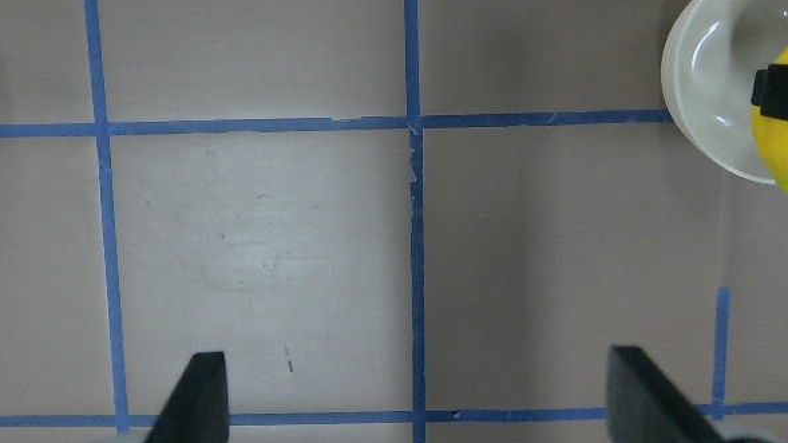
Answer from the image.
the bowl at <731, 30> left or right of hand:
right
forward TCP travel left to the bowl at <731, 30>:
32 cm
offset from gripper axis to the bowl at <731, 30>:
26 cm to the right; 10 cm up
